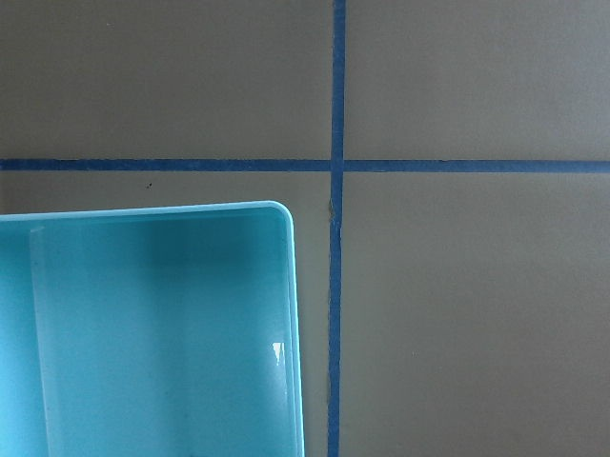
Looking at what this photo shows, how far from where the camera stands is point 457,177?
37.9cm

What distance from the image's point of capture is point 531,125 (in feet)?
1.233

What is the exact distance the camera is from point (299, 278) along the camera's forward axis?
1.265 feet

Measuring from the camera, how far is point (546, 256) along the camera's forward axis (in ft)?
1.255

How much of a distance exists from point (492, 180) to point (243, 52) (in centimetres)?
23.9

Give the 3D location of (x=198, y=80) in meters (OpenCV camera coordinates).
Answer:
(-0.092, -0.125, 0.376)

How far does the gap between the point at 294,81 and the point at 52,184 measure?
0.228 m

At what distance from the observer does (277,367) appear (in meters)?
0.387

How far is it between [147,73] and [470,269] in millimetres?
325

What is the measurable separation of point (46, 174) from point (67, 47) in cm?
11.1

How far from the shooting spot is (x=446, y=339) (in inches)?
15.26

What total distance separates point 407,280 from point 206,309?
0.177 meters

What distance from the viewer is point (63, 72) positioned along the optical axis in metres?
0.376

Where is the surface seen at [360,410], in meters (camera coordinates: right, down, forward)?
(0.048, 0.164, 0.392)

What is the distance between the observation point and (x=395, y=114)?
37.6 cm

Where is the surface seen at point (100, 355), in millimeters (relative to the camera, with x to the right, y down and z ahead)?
(-181, 113, 387)

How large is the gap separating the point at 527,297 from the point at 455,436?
139mm

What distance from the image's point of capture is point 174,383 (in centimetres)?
38.8
